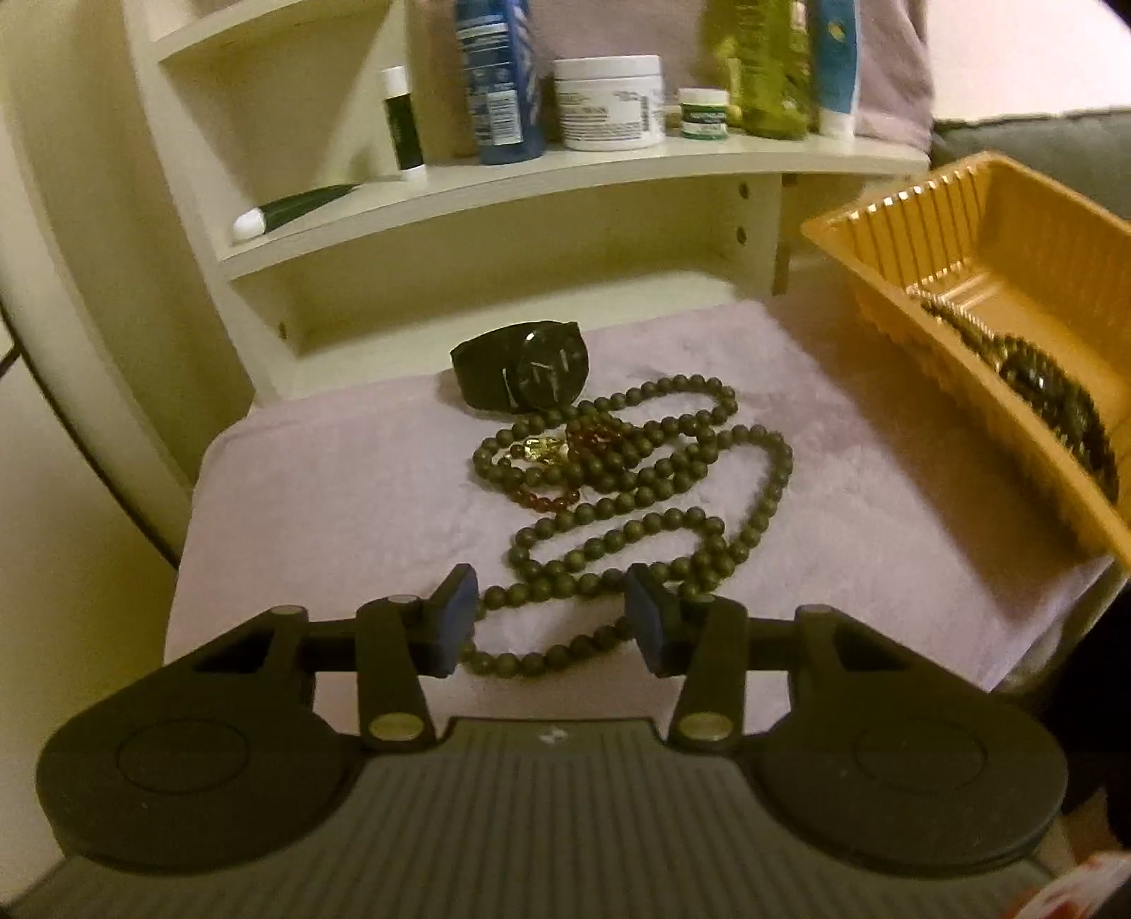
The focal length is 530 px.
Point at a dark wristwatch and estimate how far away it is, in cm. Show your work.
Pixel: (528, 365)
Endpoints: (457, 377), (587, 358)
Apparent size = √((587 - 457)² + (377 - 358)²) = 131 px
Actual size ≈ 6.1 cm
Depth = focal length · actual size / apparent size = 530 · 6.1 / 131 = 24.7 cm
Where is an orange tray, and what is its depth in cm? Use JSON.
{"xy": [980, 250], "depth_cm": 26.9}
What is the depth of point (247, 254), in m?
0.221
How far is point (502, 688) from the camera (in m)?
0.149
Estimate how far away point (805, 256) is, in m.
0.309
